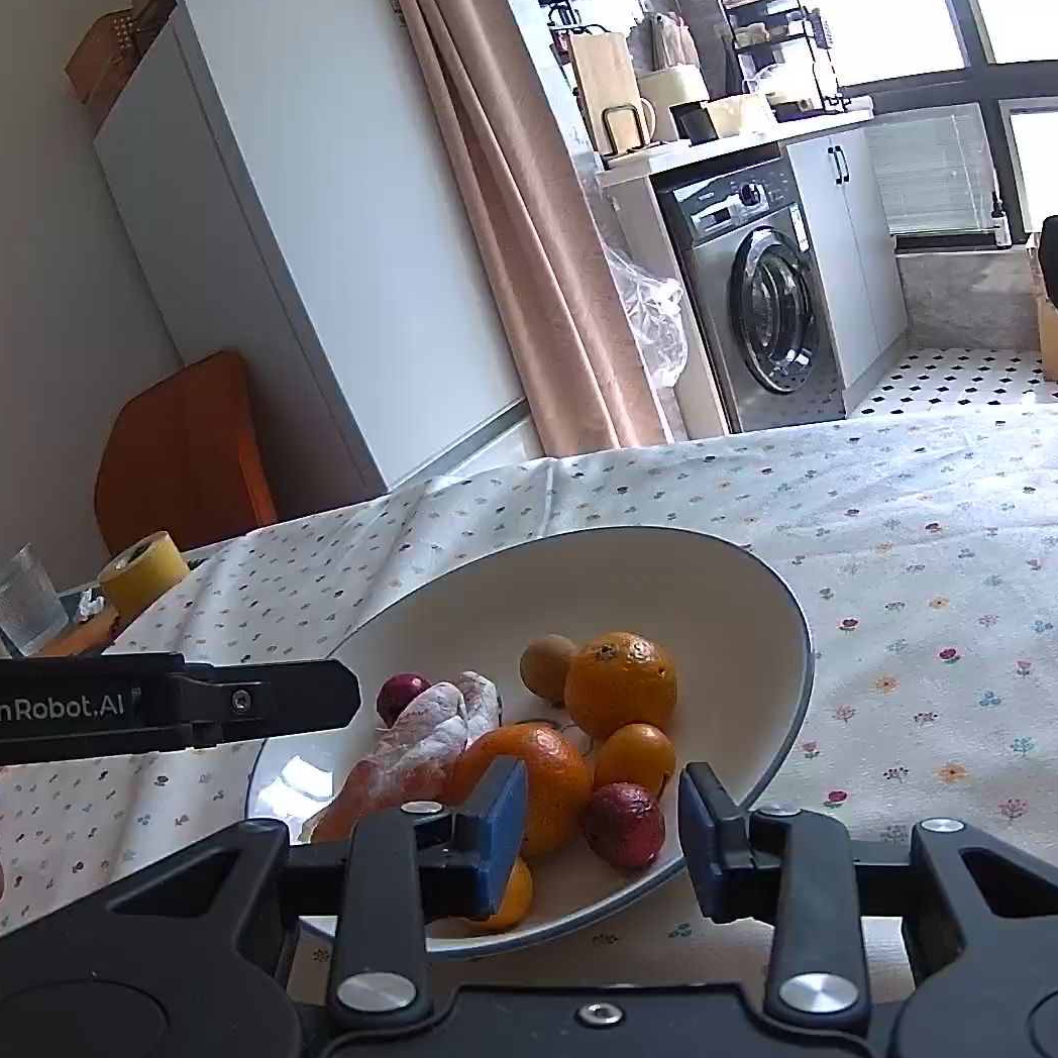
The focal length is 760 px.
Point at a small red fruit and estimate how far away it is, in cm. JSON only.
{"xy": [624, 825], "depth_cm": 20.8}
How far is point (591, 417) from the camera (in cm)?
131.4
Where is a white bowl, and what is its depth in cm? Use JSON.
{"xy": [679, 547], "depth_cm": 30.4}
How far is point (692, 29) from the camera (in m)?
2.217
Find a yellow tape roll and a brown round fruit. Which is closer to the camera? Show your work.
Yellow tape roll: pixel (144, 569), depth ≈ 56.5 cm
Brown round fruit: pixel (548, 665), depth ≈ 28.6 cm
Depths: 28.6 < 56.5
Closer to the camera: brown round fruit
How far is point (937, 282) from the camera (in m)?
2.415
